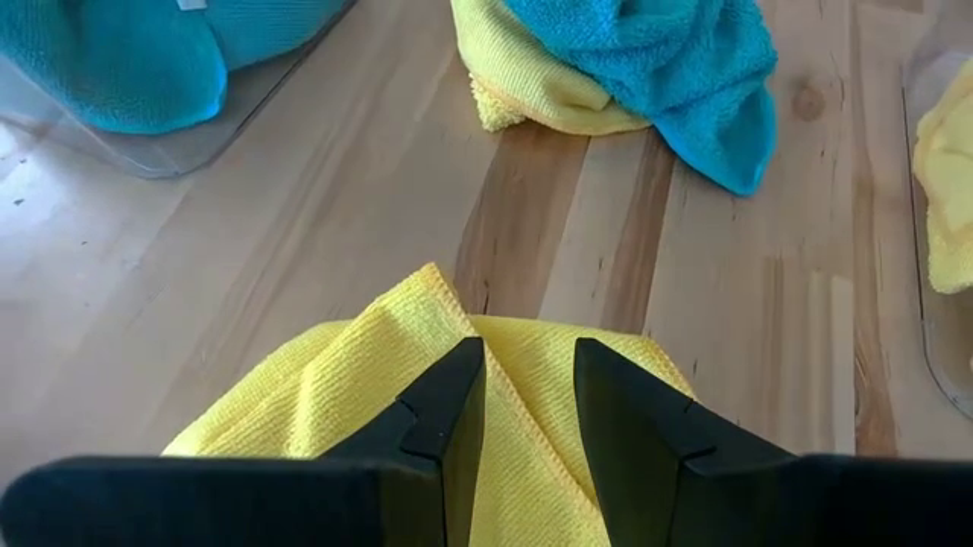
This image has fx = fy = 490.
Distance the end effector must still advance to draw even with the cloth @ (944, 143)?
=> About 5.2 inches.
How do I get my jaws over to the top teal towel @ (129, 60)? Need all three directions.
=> Left: 6.9 inches; up: 2.9 inches; forward: 5.7 inches.
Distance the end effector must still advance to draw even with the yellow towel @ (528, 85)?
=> About 6.0 inches.
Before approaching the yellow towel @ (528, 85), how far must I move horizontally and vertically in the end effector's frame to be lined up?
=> Right: 0.3 inches; up: 2.4 inches.
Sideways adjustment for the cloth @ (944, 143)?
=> Right: 7.7 inches.
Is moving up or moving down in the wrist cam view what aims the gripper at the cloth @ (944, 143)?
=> Up.
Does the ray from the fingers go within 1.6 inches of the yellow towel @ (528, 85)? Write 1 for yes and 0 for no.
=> 0
